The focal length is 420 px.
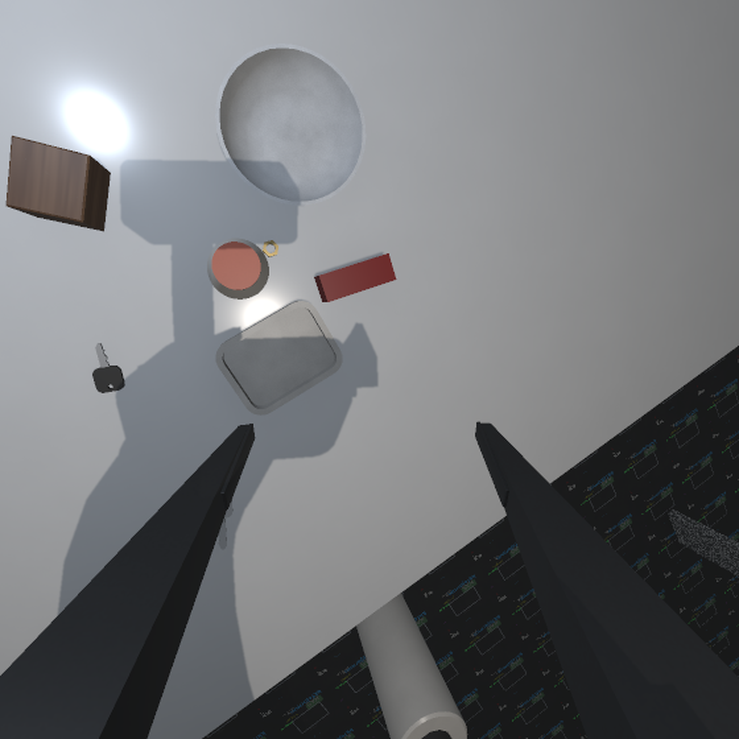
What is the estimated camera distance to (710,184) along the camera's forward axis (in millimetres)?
493

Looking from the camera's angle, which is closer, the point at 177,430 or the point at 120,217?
the point at 120,217

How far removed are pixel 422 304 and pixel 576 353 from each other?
196 millimetres

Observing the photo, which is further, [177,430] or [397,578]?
[397,578]

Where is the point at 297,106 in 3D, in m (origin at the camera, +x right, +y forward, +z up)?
(-0.062, 0.364, 0.226)

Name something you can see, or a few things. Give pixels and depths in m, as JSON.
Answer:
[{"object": "bottle", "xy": [238, 268], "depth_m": 0.271}, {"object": "tray", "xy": [279, 358], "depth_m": 0.396}, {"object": "block", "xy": [355, 279], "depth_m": 0.372}, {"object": "cube", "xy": [57, 184], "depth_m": 0.294}, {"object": "nut", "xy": [267, 252], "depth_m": 0.374}, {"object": "key", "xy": [107, 374], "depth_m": 0.361}]

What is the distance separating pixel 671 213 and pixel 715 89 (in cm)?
14.1

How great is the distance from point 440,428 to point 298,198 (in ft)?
0.872

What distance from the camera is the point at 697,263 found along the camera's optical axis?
19.95 inches

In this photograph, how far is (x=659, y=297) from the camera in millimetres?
501

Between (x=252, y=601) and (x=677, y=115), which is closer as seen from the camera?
(x=252, y=601)

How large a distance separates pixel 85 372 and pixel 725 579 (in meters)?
2.759

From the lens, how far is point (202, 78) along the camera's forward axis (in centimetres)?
34.6

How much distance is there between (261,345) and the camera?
390 millimetres

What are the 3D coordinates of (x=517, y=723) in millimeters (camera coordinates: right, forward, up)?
(645, 1842, -1538)

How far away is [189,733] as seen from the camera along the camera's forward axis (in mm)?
439

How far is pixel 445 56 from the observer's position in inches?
15.44

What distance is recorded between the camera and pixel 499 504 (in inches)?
19.35
